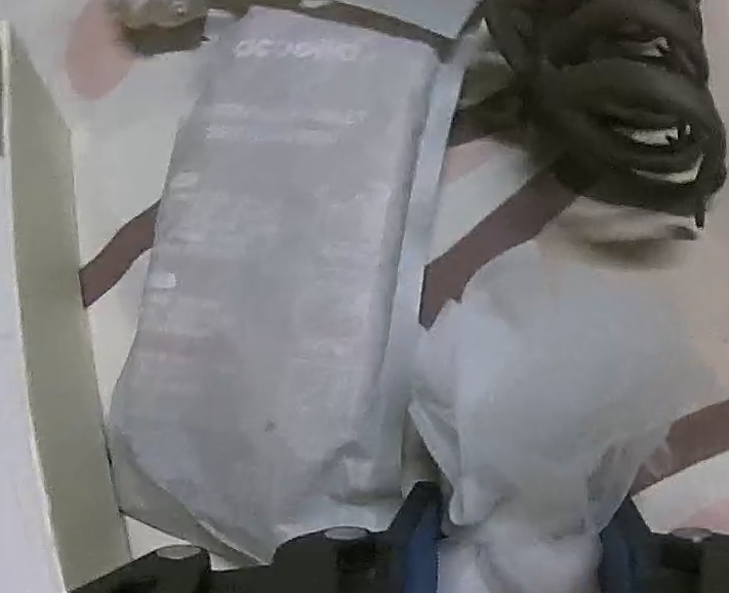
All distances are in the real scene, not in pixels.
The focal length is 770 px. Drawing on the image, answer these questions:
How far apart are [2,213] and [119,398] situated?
7.5 cm

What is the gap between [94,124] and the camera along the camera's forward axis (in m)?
0.215

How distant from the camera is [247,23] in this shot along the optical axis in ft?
0.620

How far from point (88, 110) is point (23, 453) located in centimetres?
10.1

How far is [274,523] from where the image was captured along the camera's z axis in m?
0.154

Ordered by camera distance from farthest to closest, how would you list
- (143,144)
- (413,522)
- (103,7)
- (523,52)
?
(103,7) > (143,144) > (523,52) > (413,522)

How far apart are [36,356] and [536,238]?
116mm

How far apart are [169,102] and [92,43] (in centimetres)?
4.4

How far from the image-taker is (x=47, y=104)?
0.194 meters

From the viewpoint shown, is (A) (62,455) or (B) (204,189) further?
(B) (204,189)

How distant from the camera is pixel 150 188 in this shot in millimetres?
201

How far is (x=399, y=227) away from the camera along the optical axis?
0.164 m

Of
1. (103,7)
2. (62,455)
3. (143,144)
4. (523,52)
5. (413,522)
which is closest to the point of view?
(413,522)

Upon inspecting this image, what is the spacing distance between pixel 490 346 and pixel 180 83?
0.441 ft

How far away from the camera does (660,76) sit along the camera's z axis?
148mm

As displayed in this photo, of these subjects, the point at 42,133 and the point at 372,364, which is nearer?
the point at 372,364

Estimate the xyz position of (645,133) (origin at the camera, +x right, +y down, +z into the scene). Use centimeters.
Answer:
(6.5, -3.9, 17.1)

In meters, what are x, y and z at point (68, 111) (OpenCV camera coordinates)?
(-0.093, -0.056, 0.219)

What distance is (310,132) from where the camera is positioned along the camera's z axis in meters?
0.172

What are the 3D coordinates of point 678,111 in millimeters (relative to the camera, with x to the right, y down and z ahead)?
(65, -40, 150)

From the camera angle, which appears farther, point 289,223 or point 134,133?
point 134,133

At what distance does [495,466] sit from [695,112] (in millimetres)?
87

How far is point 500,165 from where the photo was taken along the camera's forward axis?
0.614 ft
